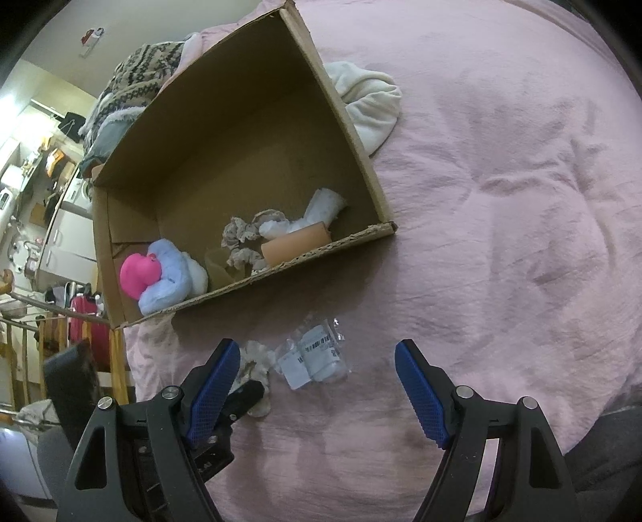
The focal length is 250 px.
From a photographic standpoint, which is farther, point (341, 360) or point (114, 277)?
point (114, 277)

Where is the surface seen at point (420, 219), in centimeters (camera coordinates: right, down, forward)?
(7.7, -4.5, 17.4)

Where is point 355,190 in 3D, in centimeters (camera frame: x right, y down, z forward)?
(2.9, -7.2, 19.2)

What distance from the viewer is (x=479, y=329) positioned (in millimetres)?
123

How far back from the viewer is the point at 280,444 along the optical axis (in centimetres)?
16.8

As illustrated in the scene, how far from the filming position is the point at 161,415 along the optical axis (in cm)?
5.8

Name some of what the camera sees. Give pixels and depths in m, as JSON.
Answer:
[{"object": "bedspread", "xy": [502, 200], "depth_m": 0.144}, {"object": "tan roll", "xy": [297, 245], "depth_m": 0.174}, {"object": "white cloth", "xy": [368, 105], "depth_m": 0.187}]

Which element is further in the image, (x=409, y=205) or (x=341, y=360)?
(x=409, y=205)

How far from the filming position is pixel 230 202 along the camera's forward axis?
23.6 cm

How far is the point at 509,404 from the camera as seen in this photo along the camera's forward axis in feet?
0.203

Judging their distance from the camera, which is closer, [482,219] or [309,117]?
[482,219]

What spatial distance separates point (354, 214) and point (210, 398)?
0.165 m

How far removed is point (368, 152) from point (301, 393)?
214 millimetres

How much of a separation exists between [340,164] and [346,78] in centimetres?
10.7

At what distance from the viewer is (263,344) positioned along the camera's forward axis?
202 millimetres

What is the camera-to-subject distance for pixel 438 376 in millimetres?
81

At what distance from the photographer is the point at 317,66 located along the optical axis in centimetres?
9.4

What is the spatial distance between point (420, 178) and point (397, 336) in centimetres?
12.9
